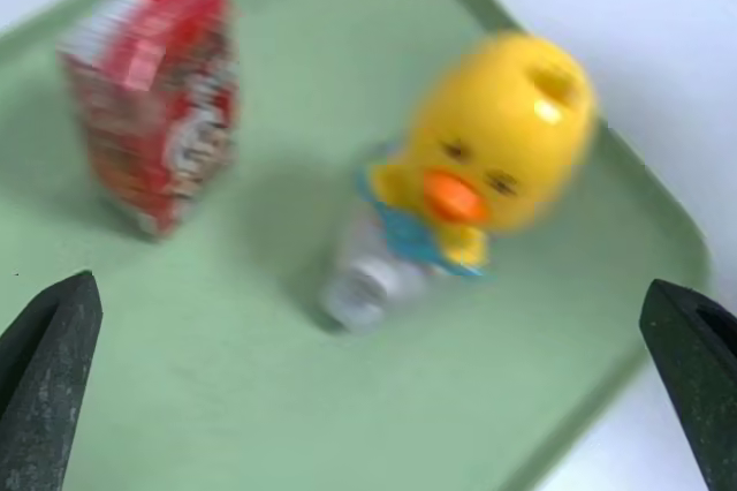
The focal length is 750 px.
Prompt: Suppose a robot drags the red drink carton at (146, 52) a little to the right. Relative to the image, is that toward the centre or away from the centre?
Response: toward the centre

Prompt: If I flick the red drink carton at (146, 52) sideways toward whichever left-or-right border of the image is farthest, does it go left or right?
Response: right

